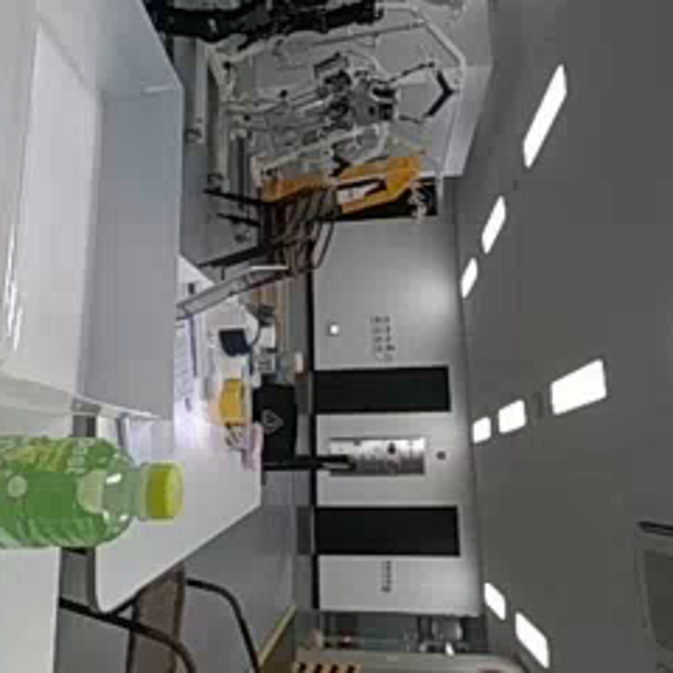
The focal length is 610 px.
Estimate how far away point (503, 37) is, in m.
5.644
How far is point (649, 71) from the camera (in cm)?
328.0
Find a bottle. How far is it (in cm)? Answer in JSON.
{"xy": [4, 492], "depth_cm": 31.9}
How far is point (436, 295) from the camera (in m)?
8.210
